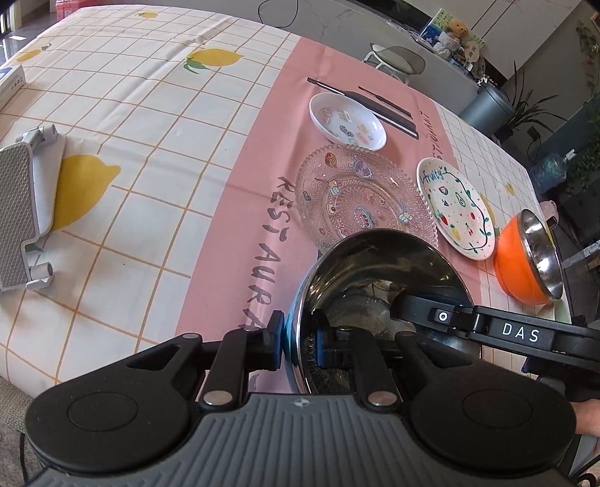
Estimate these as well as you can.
The distance between the lens and the orange bowl at x=525, y=259 is 9 inches.
The steel bowl at x=378, y=285 lies at roughly 7 inches from the camera.
Seen from the camera, point x=234, y=142 lies at a depth of 9 inches.
Between point x=133, y=64 and point x=384, y=118, the one that lies farther from the camera is point x=384, y=118.
The distance between the camera and point x=438, y=301 comes out to 7 inches.
A straight line from the steel bowl at x=378, y=285 to the orange bowl at x=525, y=259 would be 8 inches long.
